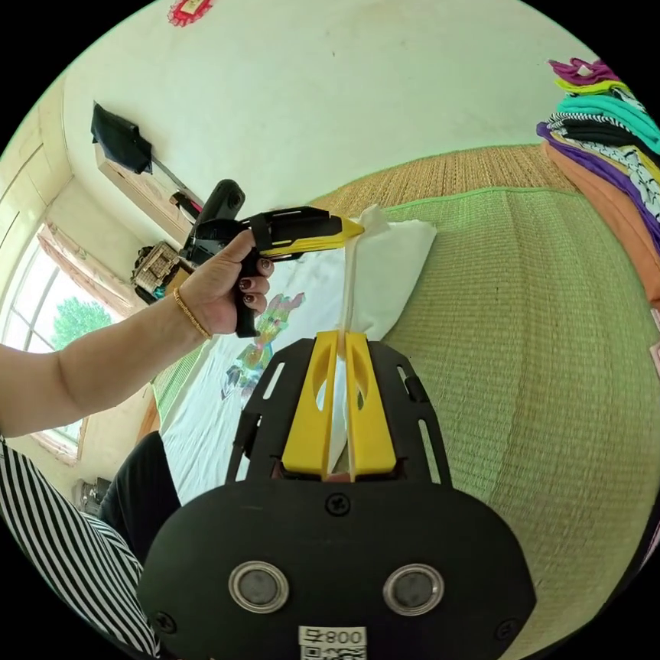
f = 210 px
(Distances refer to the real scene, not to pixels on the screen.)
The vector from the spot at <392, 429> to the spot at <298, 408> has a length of 3.4 centimeters.
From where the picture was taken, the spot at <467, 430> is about 14.4 centimeters away.
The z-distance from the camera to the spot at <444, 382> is 18.1 centimeters.
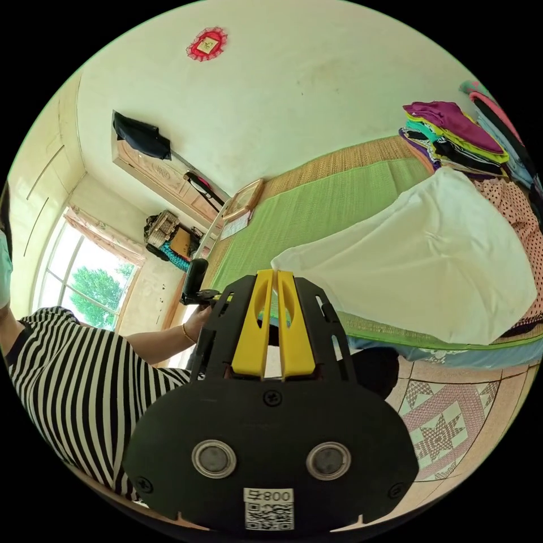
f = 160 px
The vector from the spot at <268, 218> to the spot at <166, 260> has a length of 263.8 centimeters.
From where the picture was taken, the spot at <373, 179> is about 52.0 centimeters away.
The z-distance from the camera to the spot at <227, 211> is 131.7 centimeters.
